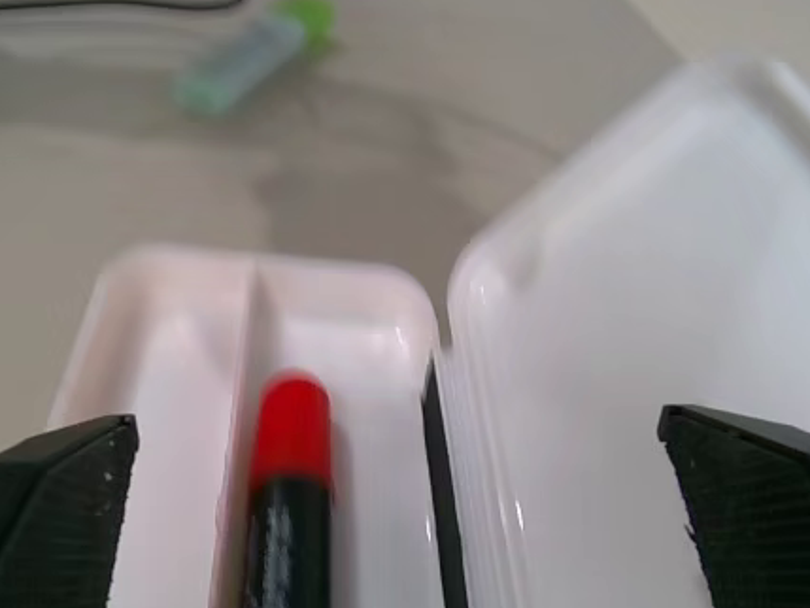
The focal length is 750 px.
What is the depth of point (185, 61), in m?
0.318
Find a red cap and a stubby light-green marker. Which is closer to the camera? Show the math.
Red cap: at (293, 446), depth ≈ 17.1 cm
Stubby light-green marker: at (297, 27), depth ≈ 33.8 cm
Depths: 17.1 < 33.8
Closer: red cap
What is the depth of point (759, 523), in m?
0.081
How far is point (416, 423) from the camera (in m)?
0.197
